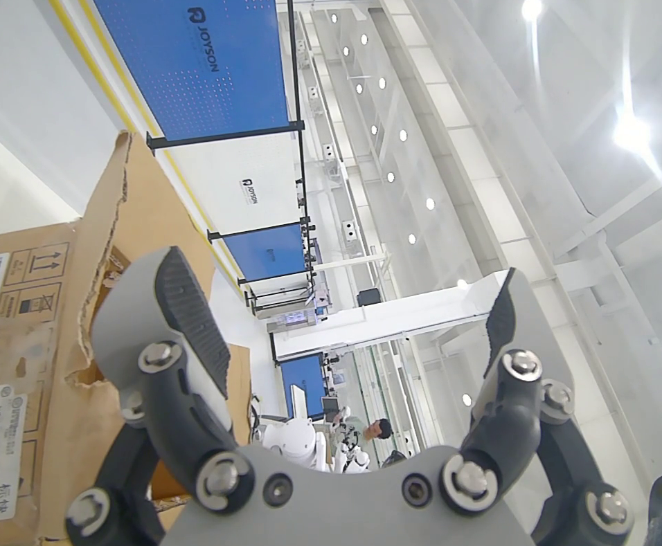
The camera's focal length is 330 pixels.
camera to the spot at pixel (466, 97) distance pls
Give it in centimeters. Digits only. 585.7
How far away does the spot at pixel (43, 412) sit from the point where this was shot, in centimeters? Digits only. 21.8
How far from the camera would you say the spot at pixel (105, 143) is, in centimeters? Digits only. 185.6
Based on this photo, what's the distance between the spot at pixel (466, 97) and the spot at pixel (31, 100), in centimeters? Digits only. 644.9
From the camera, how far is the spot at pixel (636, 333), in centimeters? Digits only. 399.8
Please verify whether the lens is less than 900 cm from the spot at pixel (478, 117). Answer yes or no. Yes.
